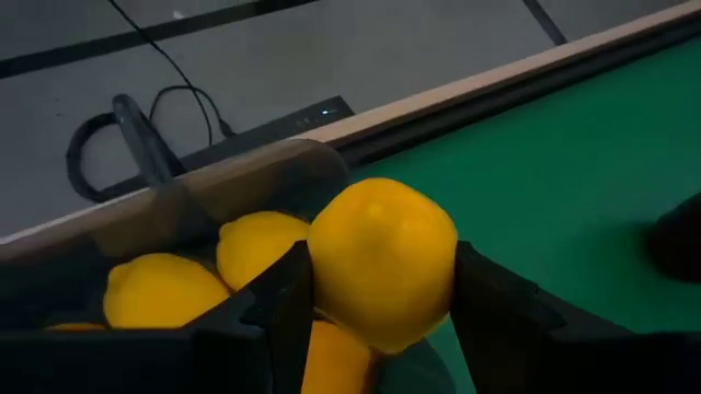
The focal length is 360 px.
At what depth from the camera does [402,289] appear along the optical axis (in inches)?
3.45

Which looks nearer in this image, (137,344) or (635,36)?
(137,344)

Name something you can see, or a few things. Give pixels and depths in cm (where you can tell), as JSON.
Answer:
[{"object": "grey tray", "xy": [236, 196]}, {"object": "yellow lemon", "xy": [381, 264], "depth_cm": 8.8}]

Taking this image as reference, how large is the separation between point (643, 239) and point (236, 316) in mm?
303

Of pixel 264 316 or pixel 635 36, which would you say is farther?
pixel 635 36

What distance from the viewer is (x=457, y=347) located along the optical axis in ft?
0.72

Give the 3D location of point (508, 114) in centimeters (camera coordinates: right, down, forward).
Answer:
(12.4, -6.9, 28.1)

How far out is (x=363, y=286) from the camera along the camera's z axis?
0.09m

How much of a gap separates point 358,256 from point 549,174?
232mm

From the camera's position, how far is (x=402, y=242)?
0.289ft

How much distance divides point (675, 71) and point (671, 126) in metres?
0.06

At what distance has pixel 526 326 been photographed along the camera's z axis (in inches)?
2.52

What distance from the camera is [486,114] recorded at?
273 millimetres

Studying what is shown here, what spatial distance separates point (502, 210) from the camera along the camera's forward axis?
0.25 metres

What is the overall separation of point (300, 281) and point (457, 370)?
17.6 centimetres

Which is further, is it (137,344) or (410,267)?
(410,267)

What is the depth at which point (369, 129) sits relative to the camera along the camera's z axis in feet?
0.81

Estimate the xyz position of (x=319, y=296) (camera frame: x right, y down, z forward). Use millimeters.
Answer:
(-9, 26, 95)
